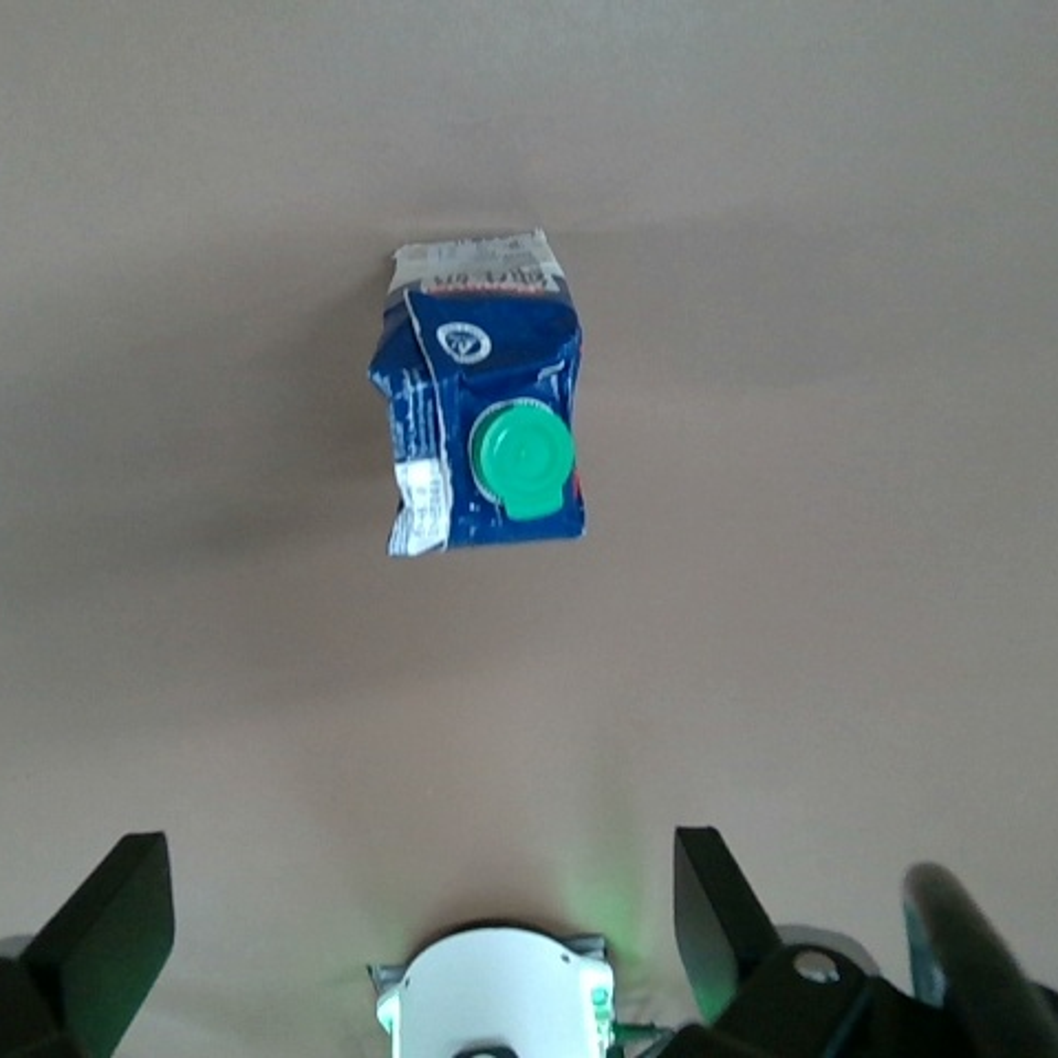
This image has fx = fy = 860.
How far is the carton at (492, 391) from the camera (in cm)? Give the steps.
Physical span ~ 6.0 cm
Edge pixels: (389, 402), (573, 384)
Apparent span = sqrt((573 - 389)**2 + (402 - 384)**2) = 185 px
Distance from the camera = focal length * physical span / apparent span = 860 * 6.0 / 185 = 27.9 cm
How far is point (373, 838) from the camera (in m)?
0.61
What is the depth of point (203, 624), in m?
0.53
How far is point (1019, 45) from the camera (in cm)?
39.2
